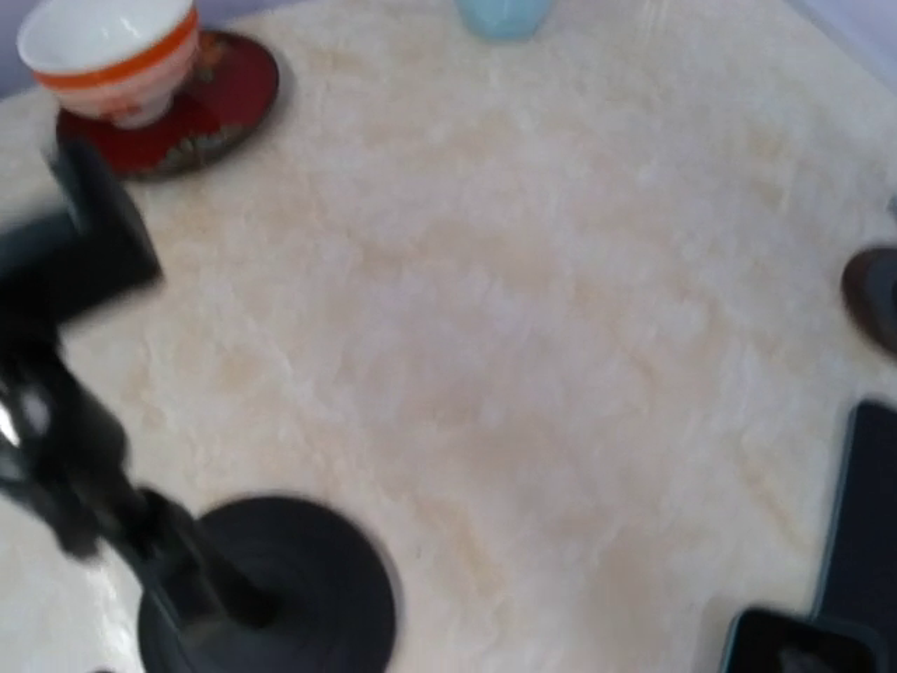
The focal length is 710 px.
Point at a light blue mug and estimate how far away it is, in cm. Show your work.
Pixel: (496, 20)
Endpoints: (464, 19), (543, 19)
Size in pixels = 543 − 464 = 79 px
Actual size ≈ 5.8 cm
Distance from the camera = focal length × actual size ÷ size in pixels = 710 × 5.8 ÷ 79 = 52.1 cm
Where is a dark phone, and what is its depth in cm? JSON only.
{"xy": [858, 588], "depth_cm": 29.1}
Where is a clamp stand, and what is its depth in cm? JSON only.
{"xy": [269, 585], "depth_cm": 28.9}
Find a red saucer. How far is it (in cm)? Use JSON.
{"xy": [229, 97], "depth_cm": 46.8}
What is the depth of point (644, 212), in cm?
42.0
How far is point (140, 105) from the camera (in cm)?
42.1
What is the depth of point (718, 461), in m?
0.33
